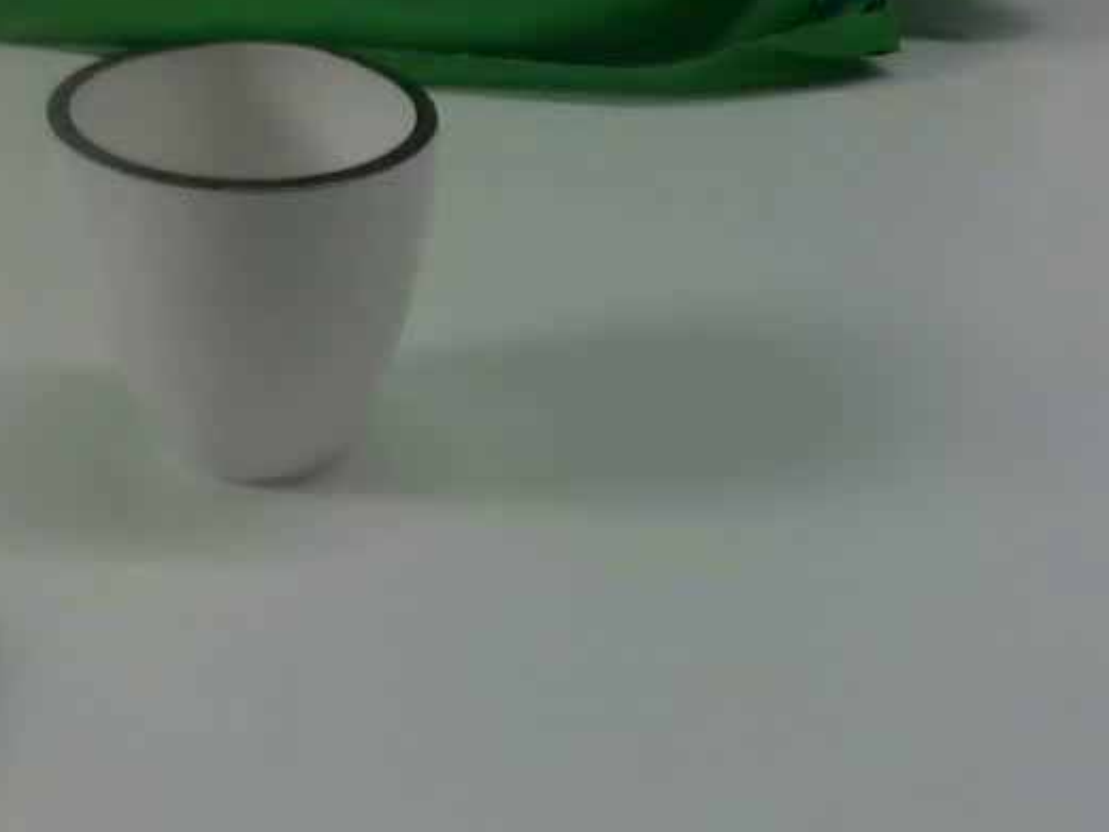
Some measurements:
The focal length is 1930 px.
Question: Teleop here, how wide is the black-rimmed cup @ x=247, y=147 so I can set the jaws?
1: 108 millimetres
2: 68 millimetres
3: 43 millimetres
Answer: 2: 68 millimetres

